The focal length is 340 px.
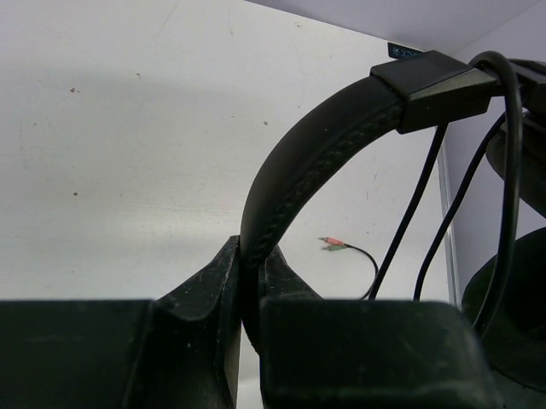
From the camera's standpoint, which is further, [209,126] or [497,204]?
[497,204]

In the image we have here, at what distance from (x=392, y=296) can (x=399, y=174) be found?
9.26 inches

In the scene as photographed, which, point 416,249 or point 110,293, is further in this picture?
point 416,249

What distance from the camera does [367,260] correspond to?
0.602 m

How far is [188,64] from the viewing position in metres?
0.524

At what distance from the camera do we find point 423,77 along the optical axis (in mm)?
88

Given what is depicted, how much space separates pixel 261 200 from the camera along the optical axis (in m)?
0.105

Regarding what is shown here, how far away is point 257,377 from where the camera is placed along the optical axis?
503mm

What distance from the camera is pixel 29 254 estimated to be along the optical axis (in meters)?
0.418

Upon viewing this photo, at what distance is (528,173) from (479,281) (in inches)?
3.03

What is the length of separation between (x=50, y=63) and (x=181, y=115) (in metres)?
0.184

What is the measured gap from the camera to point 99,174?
45.9 cm

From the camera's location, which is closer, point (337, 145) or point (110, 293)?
point (337, 145)

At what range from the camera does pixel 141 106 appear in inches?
19.29

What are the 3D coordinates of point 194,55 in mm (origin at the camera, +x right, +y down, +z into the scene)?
(-114, -242, 530)

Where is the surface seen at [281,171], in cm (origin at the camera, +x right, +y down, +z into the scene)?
(0.5, -1.1, 10.1)

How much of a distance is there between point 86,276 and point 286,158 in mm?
429

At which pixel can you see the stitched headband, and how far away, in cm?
(299,178), 9.7 cm
